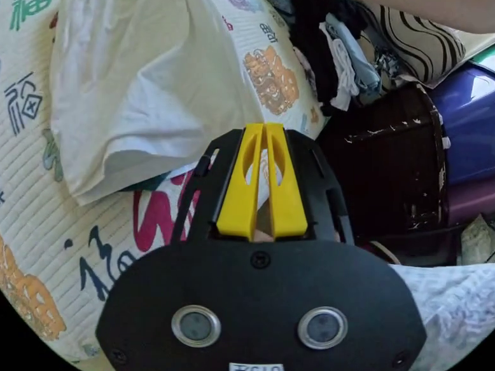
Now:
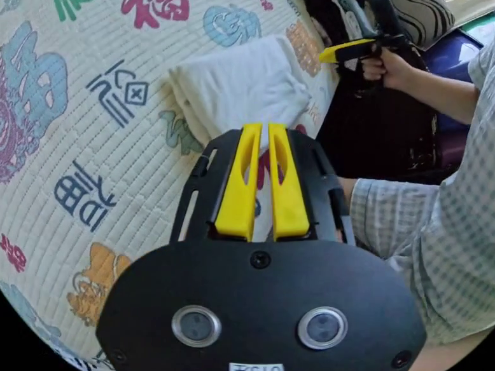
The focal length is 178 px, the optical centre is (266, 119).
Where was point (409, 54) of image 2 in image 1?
[414, 92]
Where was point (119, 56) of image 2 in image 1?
[31, 69]
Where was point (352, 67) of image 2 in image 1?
[342, 106]
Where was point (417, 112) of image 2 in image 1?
[422, 162]
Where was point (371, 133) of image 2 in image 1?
[363, 188]
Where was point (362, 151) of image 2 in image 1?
[352, 208]
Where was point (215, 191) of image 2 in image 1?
on the gripper
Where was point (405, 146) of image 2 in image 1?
[405, 203]
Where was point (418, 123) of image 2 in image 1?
[422, 176]
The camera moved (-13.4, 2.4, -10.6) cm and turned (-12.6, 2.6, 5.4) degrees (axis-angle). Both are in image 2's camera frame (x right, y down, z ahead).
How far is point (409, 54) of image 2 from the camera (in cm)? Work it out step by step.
In image 1: (414, 92)
Lens distortion: too large to triangulate
Depth by eye ~ 64.7 cm
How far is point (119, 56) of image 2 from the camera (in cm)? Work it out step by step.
In image 1: (31, 69)
Lens distortion: too large to triangulate
Depth by eye ~ 17.0 cm
